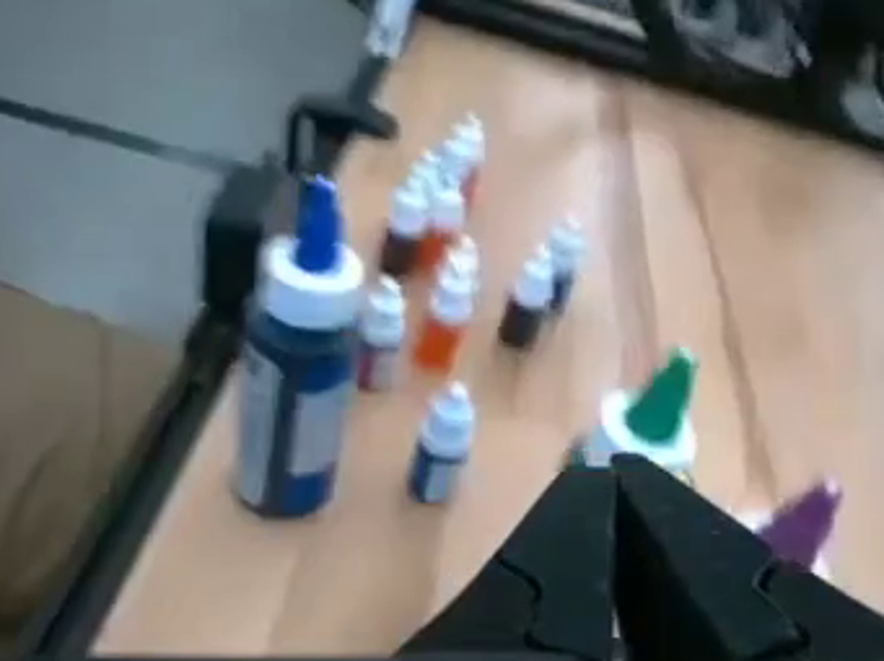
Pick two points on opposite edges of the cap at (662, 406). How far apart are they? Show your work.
Actual size ≈ 2.5 cm
Edges: (640, 436), (696, 361)
Size in the image = √((696 - 640)² + (436 - 361)²) = 94 px
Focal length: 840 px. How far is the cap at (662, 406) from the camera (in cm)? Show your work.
Depth = focal length × actual size / size in the image = 840 × 2.5 / 94 = 22.3 cm
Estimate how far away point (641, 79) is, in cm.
72.9
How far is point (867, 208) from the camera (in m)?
0.66
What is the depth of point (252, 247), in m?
0.32
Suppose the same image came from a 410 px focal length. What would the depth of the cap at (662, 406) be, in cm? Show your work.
Depth = focal length × actual size / size in the image = 410 × 2.5 / 94 = 10.9 cm
